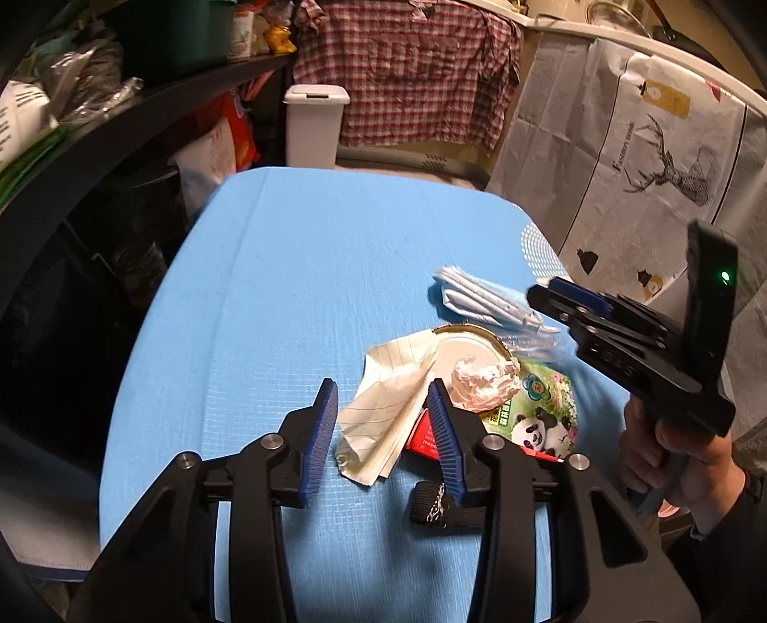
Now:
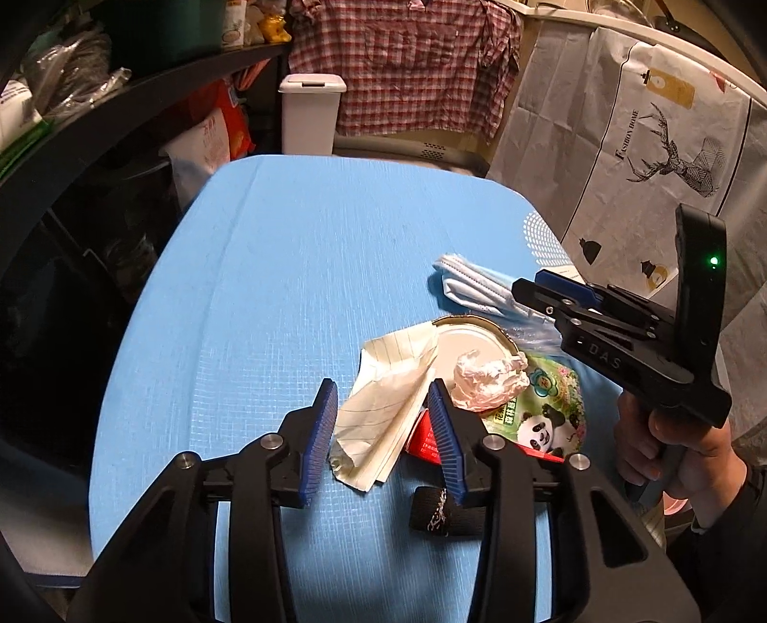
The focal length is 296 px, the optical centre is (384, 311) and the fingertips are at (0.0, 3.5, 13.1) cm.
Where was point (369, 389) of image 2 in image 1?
[374, 389]
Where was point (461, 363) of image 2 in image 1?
[458, 367]
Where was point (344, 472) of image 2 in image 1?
[349, 468]
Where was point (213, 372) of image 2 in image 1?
[225, 374]
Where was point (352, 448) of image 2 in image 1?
[357, 444]
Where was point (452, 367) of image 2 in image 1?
[450, 371]
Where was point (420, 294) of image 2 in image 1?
[420, 303]
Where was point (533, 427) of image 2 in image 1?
[527, 428]
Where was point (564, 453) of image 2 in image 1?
[557, 453]
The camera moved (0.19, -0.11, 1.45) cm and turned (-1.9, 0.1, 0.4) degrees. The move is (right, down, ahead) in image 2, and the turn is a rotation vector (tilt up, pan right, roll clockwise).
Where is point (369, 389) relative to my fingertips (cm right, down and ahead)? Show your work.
In image 1: (374, 389)
Lens distortion: small
Without the rotation = (374, 389) rotated by (1.9, -0.1, -0.4) degrees = (374, 379)
Disparity in y = 379 - 389 = -10 px
Pixels from centre = 379 - 311 = 68 px
Depth = (focal length · move down - pixels from centre · move ahead) / disparity = (296 · (-0.11) - 68 · 1.45) / (-10) = (-32.56 - 98.6) / (-10) = -131.16 / (-10) = 13.1 cm
Right of the camera = (x - centre x) · depth / focal length = (369 - 384) · 13.1 / 296 = -0.7 cm
Down from the camera = (y - centre y) · depth / focal length = (389 - 311) · 13.1 / 296 = 3.5 cm
From the fingertips = (right, down, depth) - fingertips = (-0.7, 3.5, 13.1) - (0.0, 3.5, 13.1) = (-0.7, 0.0, 0.0) cm
Between the fingers? yes
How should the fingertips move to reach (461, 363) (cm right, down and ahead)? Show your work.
In image 1: (458, 367)
Lens distortion: small
Without the rotation = (458, 367) rotated by (1.9, -0.1, -0.4) degrees = (457, 356)
Disparity in y = 356 - 363 = -7 px, too small to triangulate
Estimated depth ≈ 16.4 cm
Right of the camera = (x - centre x) · depth / focal length = (461 - 384) · 16.4 / 296 = 4.3 cm
Down from the camera = (y - centre y) · depth / focal length = (363 - 311) · 16.4 / 296 = 2.9 cm
From the fingertips = (right, down, depth) - fingertips = (4.3, 2.9, 16.4) - (0.0, 3.5, 13.1) = (4.3, -0.6, 3.3) cm
Between the fingers? no
